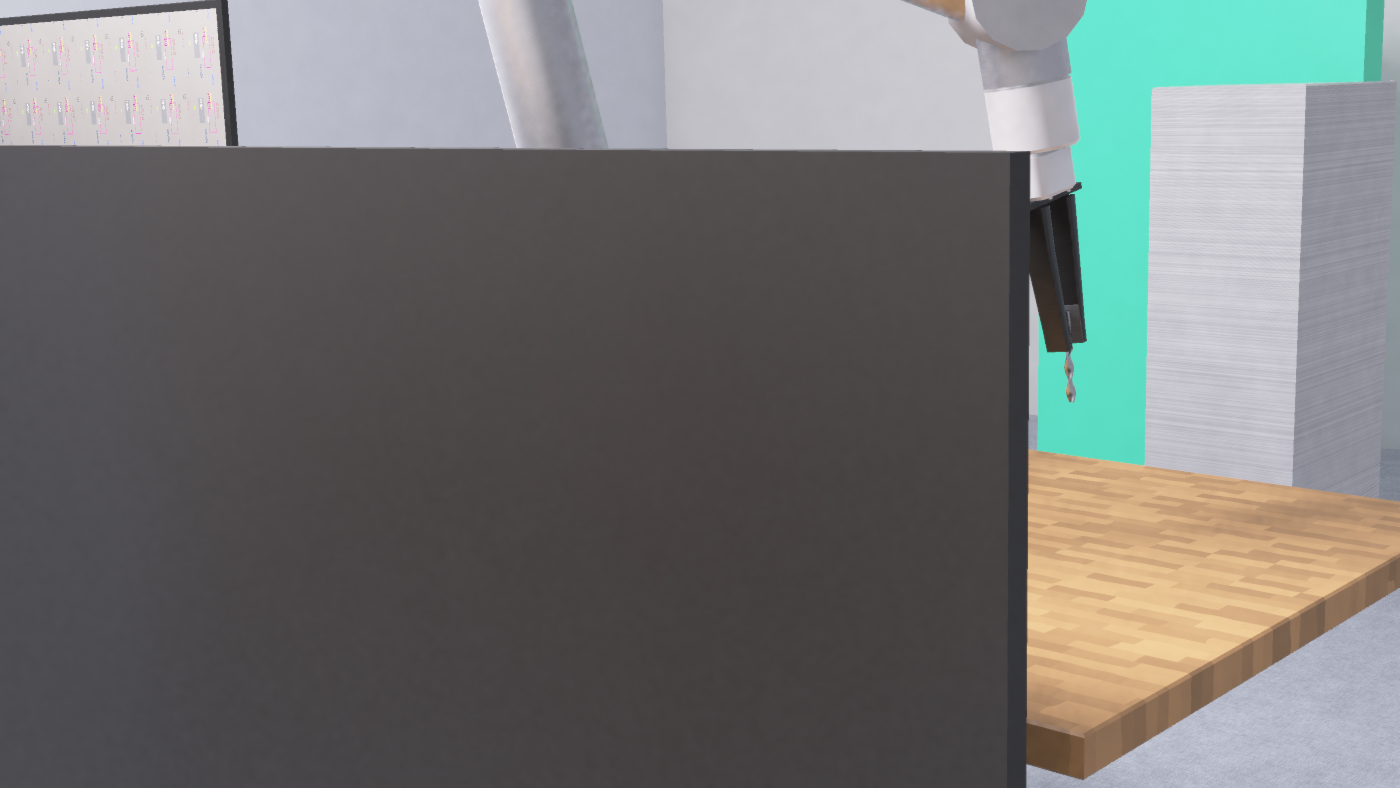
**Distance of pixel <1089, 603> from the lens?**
approximately 4.2 feet

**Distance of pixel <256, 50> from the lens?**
approximately 14.3 feet

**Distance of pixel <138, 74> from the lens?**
approximately 6.0 feet

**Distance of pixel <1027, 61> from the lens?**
approximately 4.4 feet

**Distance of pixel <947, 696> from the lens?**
approximately 3.2 feet

